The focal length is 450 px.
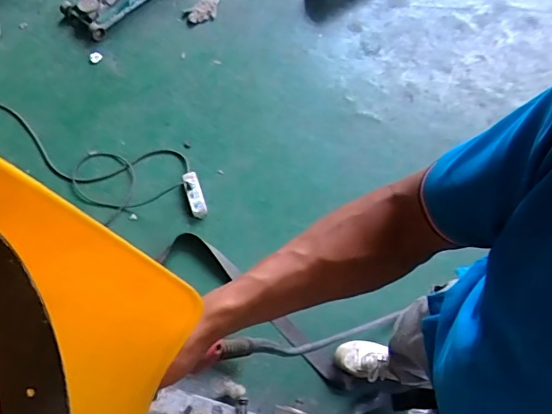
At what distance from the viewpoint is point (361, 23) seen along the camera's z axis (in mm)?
2043

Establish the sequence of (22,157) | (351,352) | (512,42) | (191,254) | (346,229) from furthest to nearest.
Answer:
(512,42)
(22,157)
(191,254)
(351,352)
(346,229)

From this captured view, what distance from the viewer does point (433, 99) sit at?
5.975 ft

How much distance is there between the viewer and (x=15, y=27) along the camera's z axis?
222.8cm

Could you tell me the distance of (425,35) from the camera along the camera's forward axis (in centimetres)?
193.7

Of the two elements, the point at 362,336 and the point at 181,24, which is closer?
the point at 362,336

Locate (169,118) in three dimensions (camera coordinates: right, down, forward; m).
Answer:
(-0.430, -0.355, 1.827)

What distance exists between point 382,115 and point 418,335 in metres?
1.274

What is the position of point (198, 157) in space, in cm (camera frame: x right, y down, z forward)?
(-29.9, -18.9, 174.5)

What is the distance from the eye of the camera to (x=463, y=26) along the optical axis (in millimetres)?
1950

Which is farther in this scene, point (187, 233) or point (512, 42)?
point (512, 42)

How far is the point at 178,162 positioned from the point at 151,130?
18.7 centimetres

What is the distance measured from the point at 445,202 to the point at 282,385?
45.45 inches

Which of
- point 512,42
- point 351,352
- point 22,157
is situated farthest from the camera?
point 512,42

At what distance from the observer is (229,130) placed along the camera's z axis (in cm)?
179.2

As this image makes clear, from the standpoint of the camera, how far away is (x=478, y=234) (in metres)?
0.375

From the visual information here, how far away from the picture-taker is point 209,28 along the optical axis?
2.130 metres

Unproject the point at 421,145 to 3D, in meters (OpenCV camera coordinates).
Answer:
(0.565, -0.238, 1.765)

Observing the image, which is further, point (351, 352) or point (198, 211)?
point (198, 211)

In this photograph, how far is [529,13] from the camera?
2.063 metres

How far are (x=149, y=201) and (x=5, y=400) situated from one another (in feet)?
5.036

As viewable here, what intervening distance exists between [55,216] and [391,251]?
0.326m

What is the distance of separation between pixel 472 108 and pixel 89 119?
1553 millimetres
